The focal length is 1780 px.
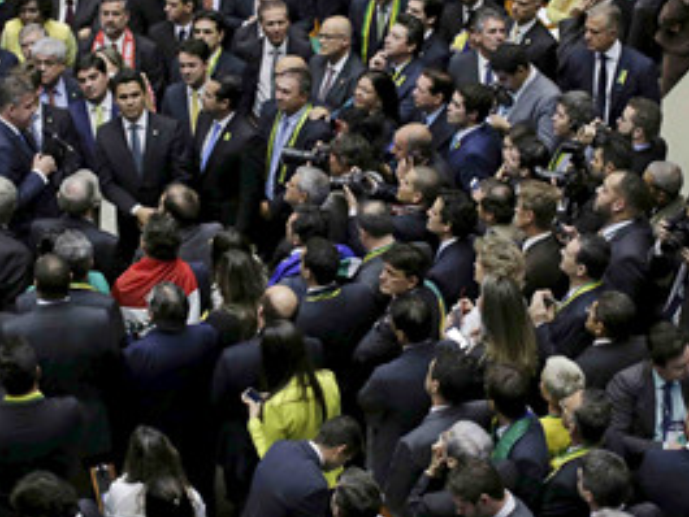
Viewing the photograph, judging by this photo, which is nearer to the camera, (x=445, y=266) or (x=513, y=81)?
(x=445, y=266)

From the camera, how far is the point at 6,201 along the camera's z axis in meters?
7.86

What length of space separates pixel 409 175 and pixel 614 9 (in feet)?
6.30

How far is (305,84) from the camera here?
28.9ft

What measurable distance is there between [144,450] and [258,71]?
4.14 metres

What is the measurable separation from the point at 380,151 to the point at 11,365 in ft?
9.64

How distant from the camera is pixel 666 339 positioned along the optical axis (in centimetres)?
643

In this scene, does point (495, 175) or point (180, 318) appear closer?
point (180, 318)

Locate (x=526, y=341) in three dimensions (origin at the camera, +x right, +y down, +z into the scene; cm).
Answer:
(68, 31, 671)

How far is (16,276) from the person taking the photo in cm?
795

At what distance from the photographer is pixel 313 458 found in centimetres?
611

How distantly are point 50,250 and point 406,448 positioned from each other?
6.56 ft

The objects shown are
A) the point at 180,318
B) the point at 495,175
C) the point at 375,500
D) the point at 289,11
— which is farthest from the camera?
the point at 289,11

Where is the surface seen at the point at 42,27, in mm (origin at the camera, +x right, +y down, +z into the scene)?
(-1711, -1312, 10021)

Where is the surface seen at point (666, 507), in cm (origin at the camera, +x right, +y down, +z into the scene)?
(108, 83, 600)

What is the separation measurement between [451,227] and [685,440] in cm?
176

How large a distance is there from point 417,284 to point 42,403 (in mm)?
1618

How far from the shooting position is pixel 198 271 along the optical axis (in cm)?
800

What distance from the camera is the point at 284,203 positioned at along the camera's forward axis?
29.3 feet

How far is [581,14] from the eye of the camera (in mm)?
9637

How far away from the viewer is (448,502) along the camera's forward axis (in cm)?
609

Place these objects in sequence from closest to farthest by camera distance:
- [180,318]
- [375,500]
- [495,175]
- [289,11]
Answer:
[375,500] < [180,318] < [495,175] < [289,11]

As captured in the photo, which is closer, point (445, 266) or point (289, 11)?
point (445, 266)
